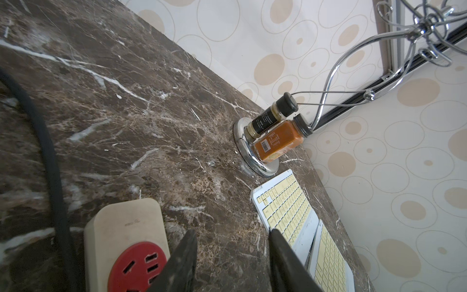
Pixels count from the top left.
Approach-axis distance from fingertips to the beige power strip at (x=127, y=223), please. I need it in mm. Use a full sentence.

Along where the gripper points, the separation between its tips and the beige power strip at (x=127, y=223) is 20 mm.

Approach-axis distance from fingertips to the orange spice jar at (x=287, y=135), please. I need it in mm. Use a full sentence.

Along where the gripper points, the separation between its tips and the orange spice jar at (x=287, y=135) is 211 mm.

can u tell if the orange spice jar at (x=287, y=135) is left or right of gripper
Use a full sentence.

Relative to the gripper, the orange spice jar at (x=287, y=135) is on the right.

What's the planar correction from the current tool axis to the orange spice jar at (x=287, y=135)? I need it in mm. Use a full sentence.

Aligning the claw with the orange spice jar at (x=287, y=135) in the gripper's frame takes 103 mm to the right and 31 mm down.

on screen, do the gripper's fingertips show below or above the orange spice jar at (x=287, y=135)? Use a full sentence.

In the photo, the gripper's fingertips are below the orange spice jar at (x=287, y=135).

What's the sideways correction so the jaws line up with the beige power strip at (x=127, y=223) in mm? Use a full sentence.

The left/right displacement of the beige power strip at (x=127, y=223) relative to the tool tip is 76 mm to the left.

